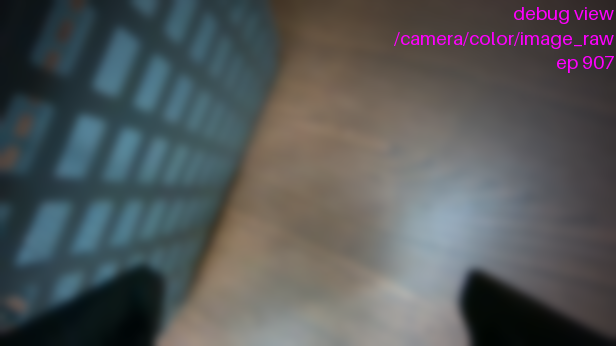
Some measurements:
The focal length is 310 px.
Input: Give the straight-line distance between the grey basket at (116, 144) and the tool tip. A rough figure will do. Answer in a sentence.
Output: Measured from the fingertips, the grey basket at (116, 144) is 109 mm away.
